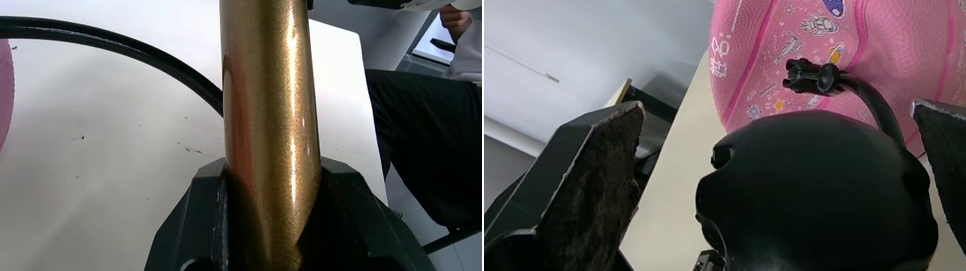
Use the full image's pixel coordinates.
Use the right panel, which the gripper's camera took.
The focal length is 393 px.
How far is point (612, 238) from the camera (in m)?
0.08
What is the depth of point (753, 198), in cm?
6.9
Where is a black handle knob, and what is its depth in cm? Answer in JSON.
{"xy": [816, 212], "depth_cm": 6.6}
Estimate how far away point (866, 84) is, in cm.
18.0
